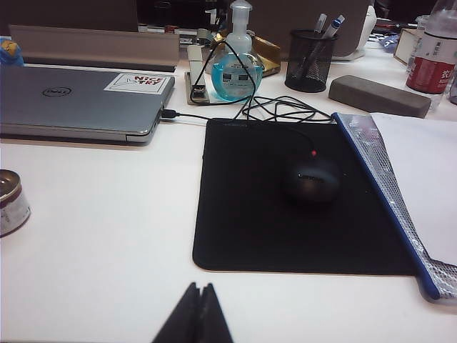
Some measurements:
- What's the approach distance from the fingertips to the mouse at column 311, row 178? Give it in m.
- 0.22m.
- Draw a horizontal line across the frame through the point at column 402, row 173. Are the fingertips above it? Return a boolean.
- False.
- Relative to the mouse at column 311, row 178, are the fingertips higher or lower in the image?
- Lower.
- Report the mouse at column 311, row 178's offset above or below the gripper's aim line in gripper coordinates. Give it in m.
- Down by 0.10m.
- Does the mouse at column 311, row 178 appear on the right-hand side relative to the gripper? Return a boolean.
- True
